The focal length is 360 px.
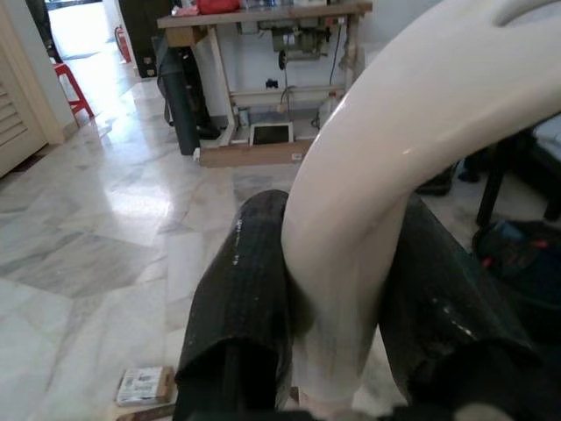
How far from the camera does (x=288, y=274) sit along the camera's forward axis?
0.213ft

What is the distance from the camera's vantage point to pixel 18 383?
947 millimetres

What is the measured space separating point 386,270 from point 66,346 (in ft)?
4.017

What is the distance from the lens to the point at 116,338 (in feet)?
3.417

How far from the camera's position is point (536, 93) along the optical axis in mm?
61

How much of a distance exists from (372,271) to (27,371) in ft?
4.056

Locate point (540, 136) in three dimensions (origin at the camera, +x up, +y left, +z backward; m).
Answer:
(0.187, -0.697, -0.940)

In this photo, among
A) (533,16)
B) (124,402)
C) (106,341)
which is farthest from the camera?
(106,341)

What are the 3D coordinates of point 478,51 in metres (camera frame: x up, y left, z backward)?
(0.029, -0.037, -0.066)

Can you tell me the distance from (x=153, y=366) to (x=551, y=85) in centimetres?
107.6

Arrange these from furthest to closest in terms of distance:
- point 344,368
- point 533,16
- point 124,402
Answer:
point 124,402 → point 344,368 → point 533,16

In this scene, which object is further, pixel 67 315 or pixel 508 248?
pixel 67 315

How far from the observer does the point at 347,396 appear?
4.07 inches

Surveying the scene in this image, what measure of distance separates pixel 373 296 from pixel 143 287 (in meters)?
1.267

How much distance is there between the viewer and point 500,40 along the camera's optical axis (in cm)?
6.4

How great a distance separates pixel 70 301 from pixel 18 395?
0.313 metres

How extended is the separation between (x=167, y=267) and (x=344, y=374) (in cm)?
127.3

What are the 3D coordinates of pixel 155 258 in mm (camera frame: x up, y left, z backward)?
(-195, 464, -1331)

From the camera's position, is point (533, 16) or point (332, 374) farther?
point (332, 374)

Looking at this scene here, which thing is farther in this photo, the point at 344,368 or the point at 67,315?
the point at 67,315

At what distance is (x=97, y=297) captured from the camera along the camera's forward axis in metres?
1.183

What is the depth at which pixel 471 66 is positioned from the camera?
6.6cm

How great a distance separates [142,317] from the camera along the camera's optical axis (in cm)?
109.9
